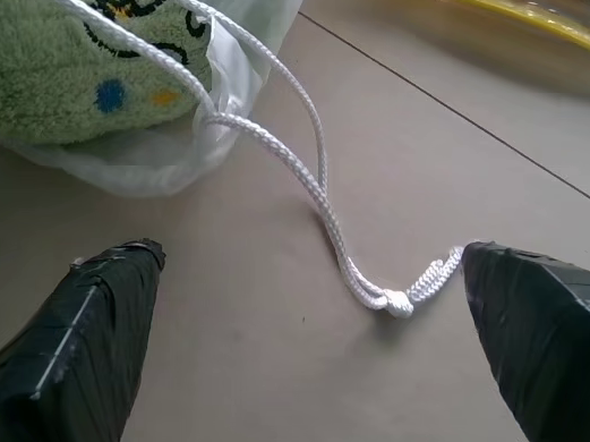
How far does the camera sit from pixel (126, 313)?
7.6 cm.
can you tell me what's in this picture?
two black gripper fingers are over a pale tiled surface, with a knotted white cord running from a whitish plastic bag that has a fuzzy green cloth in it.
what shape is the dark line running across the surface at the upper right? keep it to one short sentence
it's a straight line.
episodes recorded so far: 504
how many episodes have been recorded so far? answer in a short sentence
504 episodes have been recorded so far.
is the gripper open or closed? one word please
open
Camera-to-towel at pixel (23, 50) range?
12.3 cm.
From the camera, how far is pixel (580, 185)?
19.5 cm.
